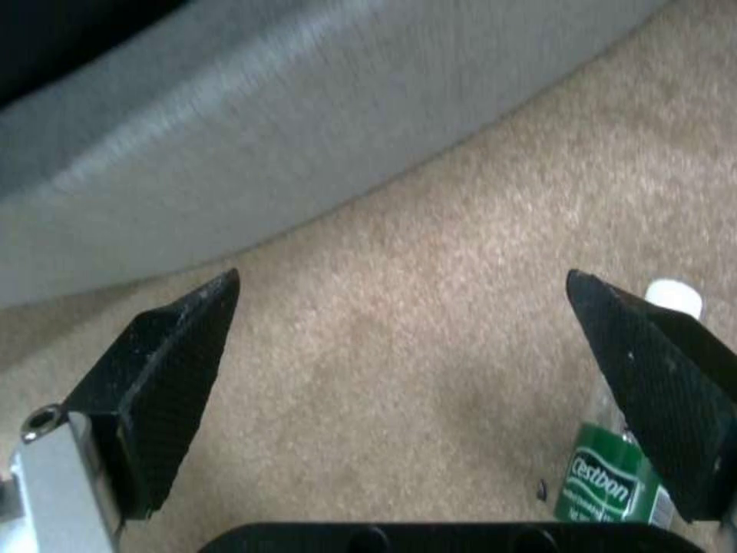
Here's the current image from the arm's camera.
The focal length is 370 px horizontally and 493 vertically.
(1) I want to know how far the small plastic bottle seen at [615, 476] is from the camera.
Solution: 9.3 inches
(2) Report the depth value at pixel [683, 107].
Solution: 12.1 inches
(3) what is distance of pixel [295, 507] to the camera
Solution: 13.8 inches
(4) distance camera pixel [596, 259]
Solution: 12.3 inches
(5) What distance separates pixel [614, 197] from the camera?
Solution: 12.4 inches
